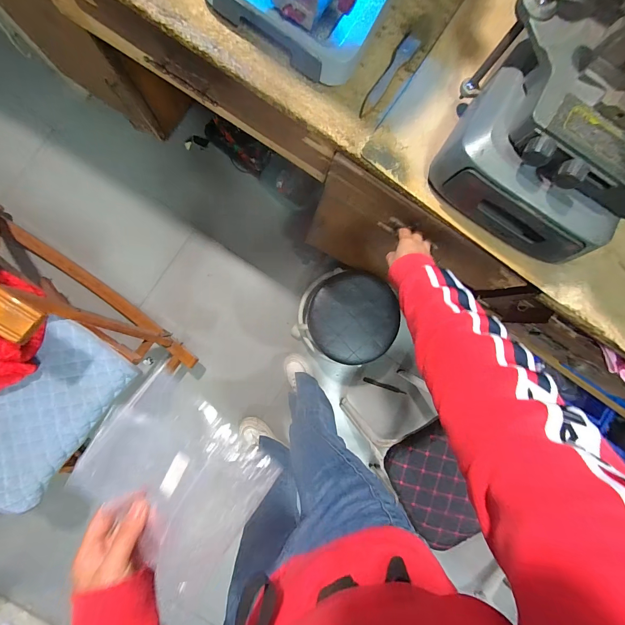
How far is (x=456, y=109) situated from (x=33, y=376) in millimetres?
1006

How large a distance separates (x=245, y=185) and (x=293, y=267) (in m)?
0.323

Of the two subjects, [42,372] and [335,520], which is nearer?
[335,520]

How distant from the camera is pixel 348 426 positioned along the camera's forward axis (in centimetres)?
119.5

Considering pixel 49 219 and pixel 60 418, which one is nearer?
pixel 60 418

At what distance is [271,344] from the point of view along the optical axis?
1.272 metres

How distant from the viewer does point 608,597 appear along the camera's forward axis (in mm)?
132

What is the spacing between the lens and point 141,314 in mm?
1161

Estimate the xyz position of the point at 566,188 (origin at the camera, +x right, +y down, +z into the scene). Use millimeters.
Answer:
(294, -144, 371)

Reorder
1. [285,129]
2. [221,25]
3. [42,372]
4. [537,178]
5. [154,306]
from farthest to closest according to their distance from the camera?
1. [154,306]
2. [42,372]
3. [285,129]
4. [221,25]
5. [537,178]

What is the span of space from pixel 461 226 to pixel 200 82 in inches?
18.19

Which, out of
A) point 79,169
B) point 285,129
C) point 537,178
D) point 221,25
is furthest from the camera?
point 79,169

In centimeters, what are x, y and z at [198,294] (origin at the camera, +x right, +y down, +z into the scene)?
(-42.9, -6.8, 120.5)

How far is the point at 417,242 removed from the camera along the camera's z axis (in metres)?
0.502

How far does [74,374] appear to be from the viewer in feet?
2.542

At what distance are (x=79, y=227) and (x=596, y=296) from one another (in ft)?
5.824

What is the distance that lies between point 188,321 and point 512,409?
45.03 inches

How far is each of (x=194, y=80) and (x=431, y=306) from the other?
50.4 cm

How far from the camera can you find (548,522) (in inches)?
6.53

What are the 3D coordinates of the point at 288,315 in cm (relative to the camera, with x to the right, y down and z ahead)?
(-9.2, 1.3, 125.4)

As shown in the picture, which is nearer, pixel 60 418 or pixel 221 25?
pixel 221 25

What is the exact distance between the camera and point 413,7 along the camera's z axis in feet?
1.490

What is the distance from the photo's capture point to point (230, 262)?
1.209 metres
